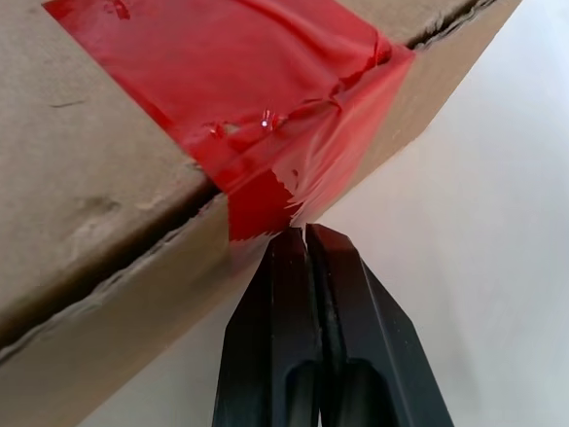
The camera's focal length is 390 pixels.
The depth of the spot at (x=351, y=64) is 64 mm.
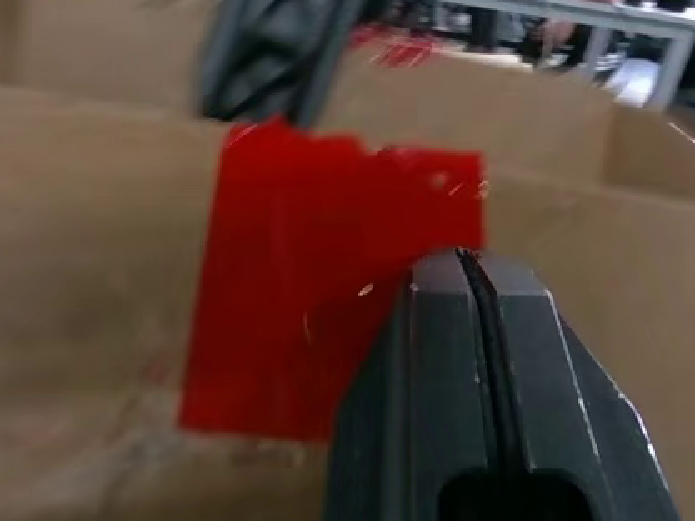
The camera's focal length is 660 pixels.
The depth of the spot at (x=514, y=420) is 61 mm.
